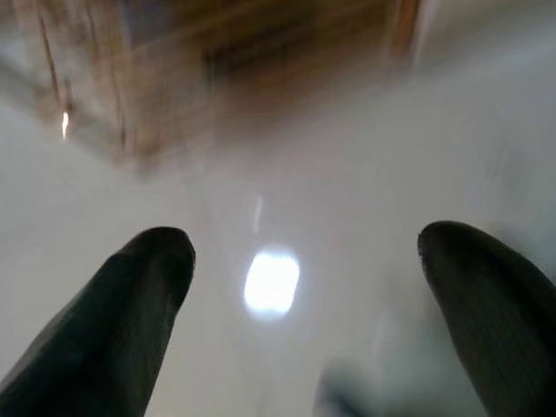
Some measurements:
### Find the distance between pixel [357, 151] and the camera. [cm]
86.8 centimeters

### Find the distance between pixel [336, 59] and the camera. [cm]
87.4 centimeters

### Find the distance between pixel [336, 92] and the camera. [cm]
88.1 centimeters

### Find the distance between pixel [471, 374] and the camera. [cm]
8.1 centimeters

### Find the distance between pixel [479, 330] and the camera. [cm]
7.4 centimeters

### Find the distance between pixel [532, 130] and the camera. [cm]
84.3 centimeters

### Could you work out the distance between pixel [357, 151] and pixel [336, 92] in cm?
15.2 centimeters

